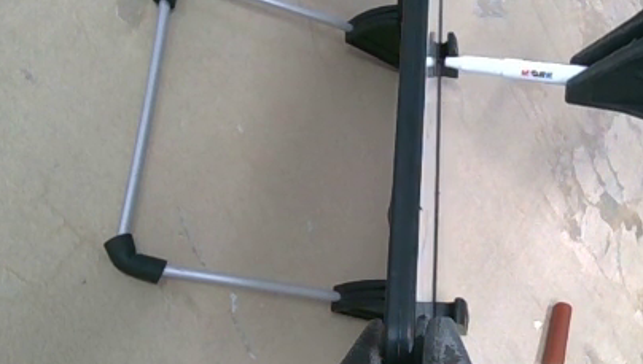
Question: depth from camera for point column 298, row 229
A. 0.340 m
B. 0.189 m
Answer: A

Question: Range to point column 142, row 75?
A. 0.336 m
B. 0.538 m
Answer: A

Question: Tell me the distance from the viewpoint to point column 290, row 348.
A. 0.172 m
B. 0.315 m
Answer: B

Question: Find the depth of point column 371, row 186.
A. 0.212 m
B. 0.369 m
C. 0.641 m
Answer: B

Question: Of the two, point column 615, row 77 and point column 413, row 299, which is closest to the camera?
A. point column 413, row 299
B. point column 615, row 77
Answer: A

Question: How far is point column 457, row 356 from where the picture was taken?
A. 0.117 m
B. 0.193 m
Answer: A

